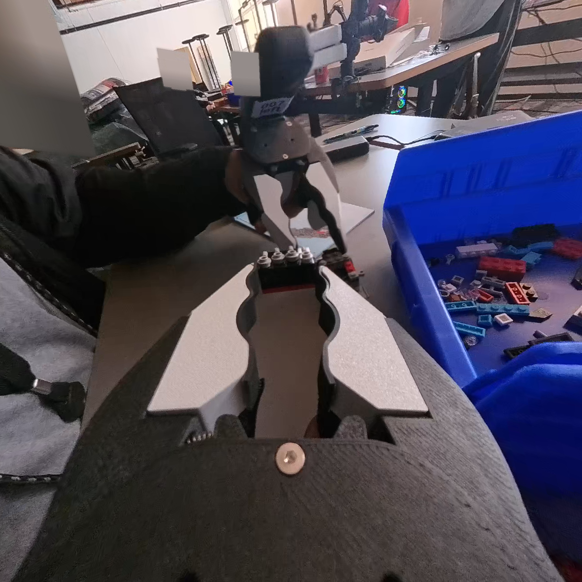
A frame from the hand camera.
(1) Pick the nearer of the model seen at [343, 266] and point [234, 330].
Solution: Point [234, 330]
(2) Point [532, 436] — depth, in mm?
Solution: ~92 millimeters
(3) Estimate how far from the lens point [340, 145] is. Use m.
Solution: ~0.514 meters
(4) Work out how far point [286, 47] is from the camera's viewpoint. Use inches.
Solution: ~7.0 inches
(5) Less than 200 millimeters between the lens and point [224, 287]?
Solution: Yep
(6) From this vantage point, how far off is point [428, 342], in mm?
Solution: ~155 millimeters
